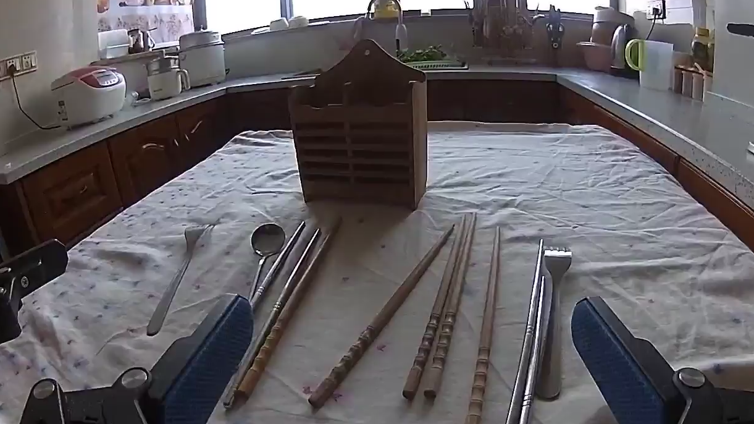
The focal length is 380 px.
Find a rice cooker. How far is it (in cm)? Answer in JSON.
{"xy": [202, 47], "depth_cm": 169.8}
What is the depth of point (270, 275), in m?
0.300
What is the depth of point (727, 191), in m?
0.358
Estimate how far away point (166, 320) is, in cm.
24.1
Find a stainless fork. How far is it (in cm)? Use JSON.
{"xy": [556, 257], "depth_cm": 28.7}
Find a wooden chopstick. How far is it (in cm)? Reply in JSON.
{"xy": [473, 419], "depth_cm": 16.8}
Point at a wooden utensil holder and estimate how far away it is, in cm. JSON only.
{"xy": [360, 123], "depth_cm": 39.9}
